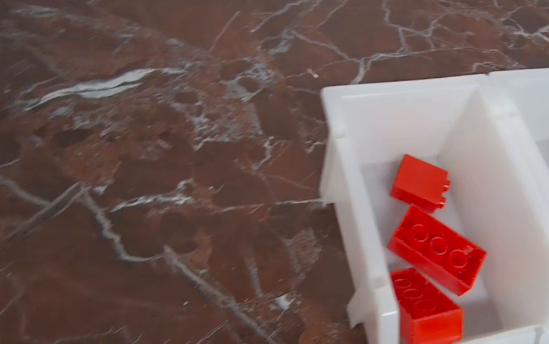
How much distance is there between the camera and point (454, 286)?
0.244 metres

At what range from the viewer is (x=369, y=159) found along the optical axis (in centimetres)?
31.0

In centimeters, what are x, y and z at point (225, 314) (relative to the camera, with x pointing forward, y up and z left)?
(25.8, -9.1, 3.2)

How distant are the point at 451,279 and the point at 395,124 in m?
0.112

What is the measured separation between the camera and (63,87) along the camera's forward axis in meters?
0.358

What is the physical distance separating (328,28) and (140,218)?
24.7cm

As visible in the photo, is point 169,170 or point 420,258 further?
point 169,170

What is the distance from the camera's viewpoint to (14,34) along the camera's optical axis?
0.387 meters

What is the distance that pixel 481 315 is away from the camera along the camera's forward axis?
0.810ft

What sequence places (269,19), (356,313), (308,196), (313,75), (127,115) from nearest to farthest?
1. (356,313)
2. (308,196)
3. (127,115)
4. (313,75)
5. (269,19)

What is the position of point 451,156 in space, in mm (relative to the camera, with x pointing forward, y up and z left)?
(296, 11, -144)

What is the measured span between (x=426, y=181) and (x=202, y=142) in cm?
18.2

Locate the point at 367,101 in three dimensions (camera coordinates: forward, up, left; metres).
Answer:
(0.254, 0.042, -0.063)

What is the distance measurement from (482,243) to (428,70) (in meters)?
0.183

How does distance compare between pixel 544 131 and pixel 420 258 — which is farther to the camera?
pixel 544 131

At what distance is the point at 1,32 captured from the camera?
389 mm

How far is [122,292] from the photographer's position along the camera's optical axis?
26.8 cm

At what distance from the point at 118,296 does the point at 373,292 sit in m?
0.174

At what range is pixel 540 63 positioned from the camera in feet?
1.259

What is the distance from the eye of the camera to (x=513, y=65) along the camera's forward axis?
381 mm

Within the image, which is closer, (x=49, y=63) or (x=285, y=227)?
(x=285, y=227)

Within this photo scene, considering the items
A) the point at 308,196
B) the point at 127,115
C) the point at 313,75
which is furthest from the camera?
the point at 313,75

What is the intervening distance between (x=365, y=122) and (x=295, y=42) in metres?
0.150
